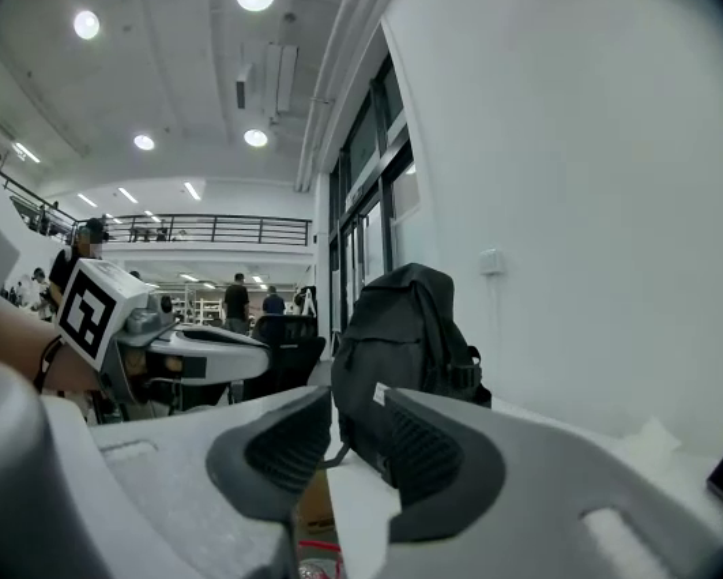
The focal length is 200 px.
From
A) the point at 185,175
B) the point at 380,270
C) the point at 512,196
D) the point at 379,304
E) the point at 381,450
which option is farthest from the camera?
the point at 185,175

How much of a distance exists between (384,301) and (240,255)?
5450mm

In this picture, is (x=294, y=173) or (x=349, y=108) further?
(x=294, y=173)

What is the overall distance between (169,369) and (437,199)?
119.3 centimetres

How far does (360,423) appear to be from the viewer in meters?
0.330

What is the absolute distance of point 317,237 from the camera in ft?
14.881

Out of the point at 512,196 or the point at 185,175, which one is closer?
the point at 512,196

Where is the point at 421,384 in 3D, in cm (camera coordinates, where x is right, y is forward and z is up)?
(8.4, 26.6, -13.2)

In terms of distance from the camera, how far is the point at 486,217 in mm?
752

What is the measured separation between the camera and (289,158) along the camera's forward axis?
5017 millimetres

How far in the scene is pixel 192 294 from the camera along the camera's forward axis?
4.869m

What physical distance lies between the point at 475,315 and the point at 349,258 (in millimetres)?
2719

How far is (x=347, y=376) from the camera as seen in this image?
401mm

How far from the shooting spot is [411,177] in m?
1.839

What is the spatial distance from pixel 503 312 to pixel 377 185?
6.874 feet

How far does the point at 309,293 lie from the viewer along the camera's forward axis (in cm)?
434.5

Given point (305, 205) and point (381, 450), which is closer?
point (381, 450)

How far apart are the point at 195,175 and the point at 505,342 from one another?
7.248 m

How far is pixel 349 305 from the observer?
130.71 inches

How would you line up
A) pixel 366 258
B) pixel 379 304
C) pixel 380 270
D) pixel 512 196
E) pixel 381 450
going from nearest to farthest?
pixel 381 450
pixel 379 304
pixel 512 196
pixel 380 270
pixel 366 258

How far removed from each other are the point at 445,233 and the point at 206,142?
6882 mm

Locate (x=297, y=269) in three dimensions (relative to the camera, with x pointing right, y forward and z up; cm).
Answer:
(-187.5, 583.6, 60.2)

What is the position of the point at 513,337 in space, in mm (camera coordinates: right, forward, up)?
(546, 639, -170)
